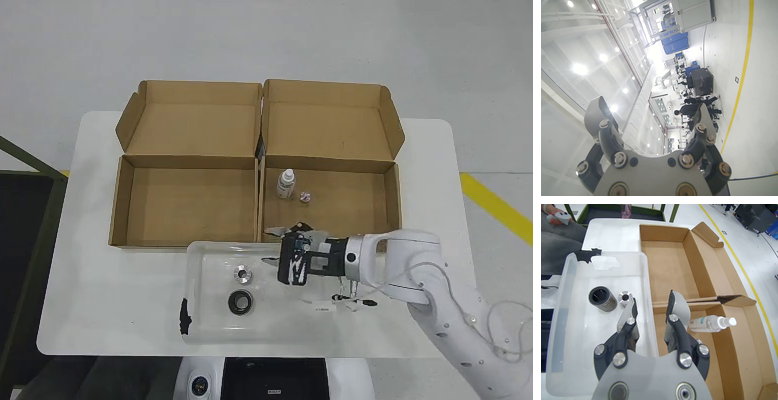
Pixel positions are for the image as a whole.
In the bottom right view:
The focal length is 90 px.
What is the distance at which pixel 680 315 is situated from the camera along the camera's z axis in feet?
0.327

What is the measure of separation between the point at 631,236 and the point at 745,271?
199.4 cm

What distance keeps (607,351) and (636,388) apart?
3.7 centimetres

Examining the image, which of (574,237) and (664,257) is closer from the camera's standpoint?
(664,257)

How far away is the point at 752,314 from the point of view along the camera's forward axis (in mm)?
345

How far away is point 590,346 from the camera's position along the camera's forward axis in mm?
231

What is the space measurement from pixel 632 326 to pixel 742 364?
32.5 cm

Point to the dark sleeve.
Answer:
(603, 298)

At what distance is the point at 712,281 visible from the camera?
11.24 inches

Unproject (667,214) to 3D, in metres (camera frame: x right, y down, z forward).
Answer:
(0.217, -1.633, 1.634)

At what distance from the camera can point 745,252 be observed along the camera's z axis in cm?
168.5

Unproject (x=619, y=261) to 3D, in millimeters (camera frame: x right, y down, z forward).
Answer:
(-107, -106, 254)

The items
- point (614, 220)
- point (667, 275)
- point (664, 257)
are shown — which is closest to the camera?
point (667, 275)

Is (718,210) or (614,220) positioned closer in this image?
(614,220)

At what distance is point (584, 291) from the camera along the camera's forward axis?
0.276m

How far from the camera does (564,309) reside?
17.9 centimetres

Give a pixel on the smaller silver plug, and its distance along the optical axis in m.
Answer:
(625, 297), 0.247 m

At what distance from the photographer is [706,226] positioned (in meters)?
0.366

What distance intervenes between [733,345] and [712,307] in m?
0.119
